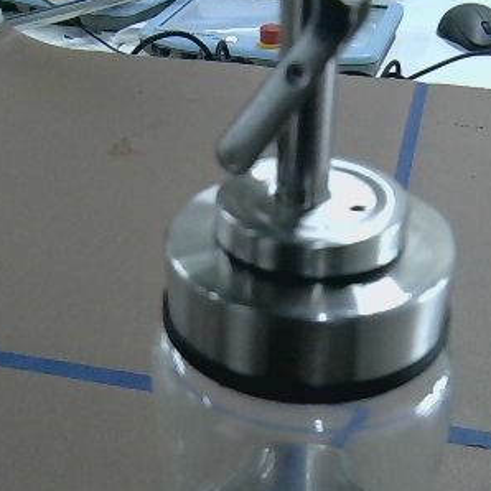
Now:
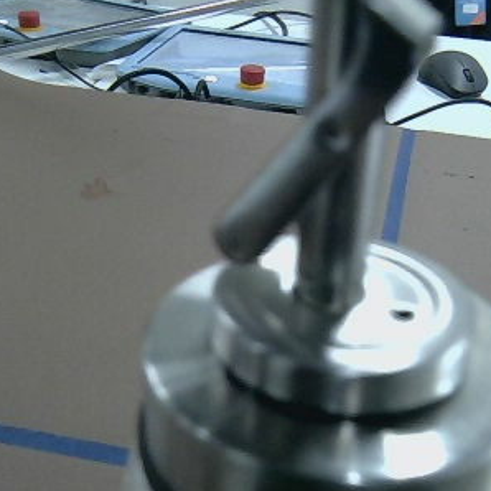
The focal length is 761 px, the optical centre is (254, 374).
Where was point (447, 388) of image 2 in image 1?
[386, 258]
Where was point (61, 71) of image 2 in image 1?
[86, 36]
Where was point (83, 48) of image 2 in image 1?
[106, 13]
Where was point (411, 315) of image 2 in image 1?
[363, 209]
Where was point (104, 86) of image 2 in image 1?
[128, 49]
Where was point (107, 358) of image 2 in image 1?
[136, 299]
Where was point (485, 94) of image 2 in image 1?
out of view
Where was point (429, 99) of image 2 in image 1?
[445, 52]
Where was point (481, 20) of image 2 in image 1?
out of view
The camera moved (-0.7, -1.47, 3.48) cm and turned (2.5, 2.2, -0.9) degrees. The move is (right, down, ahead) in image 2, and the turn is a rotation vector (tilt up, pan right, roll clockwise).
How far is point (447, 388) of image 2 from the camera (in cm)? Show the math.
Match in image 1: (386, 258)
Lens distortion: small
Without the rotation = (386, 258) rotated by (-2.5, -2.2, 0.9) degrees = (357, 294)
Shift in y = 294 − 388 = -94 px
Pixels from centre = 294 − 374 = -80 px
Depth = (focal length × move down − pixels from centre × move ahead) ÷ shift = (761 × (-1.47) − (-80) × 3.48) ÷ (-94) = (-1118.67 − (-278.4)) ÷ (-94) = -840.27 ÷ (-94) = 8.9 cm
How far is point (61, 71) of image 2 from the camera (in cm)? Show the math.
Match in image 1: (86, 36)
Lens distortion: small
Without the rotation = (86, 36) rotated by (-2.5, -2.2, 0.9) degrees = (63, 69)
Shift in x = 63 − 61 = 2 px, too small to triangulate
Estimated depth ≈ 96.8 cm
